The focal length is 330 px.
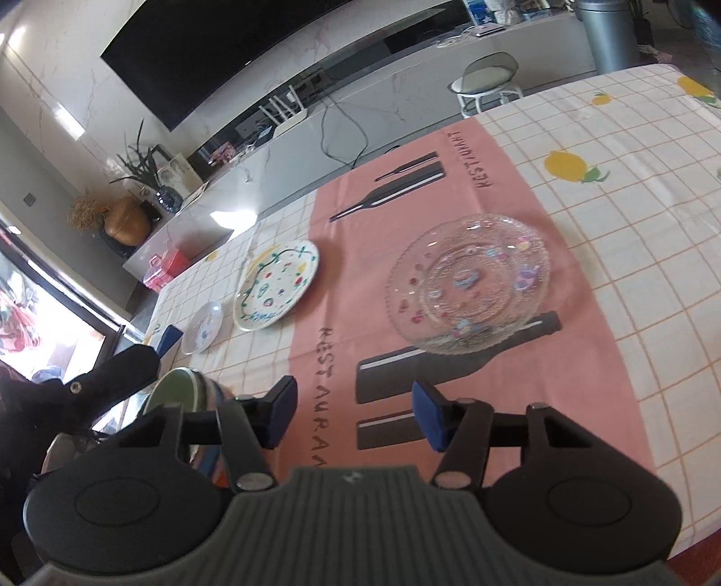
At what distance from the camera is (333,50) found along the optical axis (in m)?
1.26

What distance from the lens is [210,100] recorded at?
1420 millimetres

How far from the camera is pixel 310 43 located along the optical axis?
123.0 centimetres

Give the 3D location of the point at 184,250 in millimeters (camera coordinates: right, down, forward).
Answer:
(-1065, -333, 1909)

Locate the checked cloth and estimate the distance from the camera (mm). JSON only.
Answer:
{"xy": [631, 203], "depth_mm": 222}

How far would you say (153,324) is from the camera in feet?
2.10

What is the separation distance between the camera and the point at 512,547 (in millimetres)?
37

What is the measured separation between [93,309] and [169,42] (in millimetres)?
1907

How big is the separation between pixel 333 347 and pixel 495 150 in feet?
1.01

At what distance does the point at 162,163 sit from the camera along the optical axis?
1.67 meters

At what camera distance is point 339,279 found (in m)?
0.38

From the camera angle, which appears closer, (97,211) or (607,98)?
(607,98)

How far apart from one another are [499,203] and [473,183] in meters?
0.05

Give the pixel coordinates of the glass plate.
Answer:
(468, 283)

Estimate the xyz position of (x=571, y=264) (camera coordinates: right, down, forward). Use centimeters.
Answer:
(17.5, -3.1, 23.2)

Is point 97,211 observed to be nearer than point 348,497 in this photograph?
No

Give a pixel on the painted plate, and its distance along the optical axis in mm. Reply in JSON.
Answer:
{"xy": [277, 283], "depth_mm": 433}

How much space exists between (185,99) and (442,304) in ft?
5.67

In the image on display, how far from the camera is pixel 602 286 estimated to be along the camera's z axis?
0.680 ft

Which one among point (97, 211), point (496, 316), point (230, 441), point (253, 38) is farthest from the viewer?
point (97, 211)
